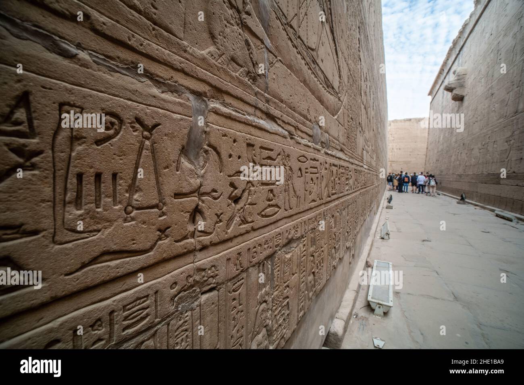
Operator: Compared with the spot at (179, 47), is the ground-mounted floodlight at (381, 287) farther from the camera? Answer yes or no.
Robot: Yes.
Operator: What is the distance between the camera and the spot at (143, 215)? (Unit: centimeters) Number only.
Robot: 189
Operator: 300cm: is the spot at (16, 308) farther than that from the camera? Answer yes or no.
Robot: No.
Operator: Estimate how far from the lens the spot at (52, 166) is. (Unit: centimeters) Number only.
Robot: 177
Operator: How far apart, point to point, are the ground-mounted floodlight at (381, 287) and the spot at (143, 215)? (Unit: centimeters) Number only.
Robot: 301
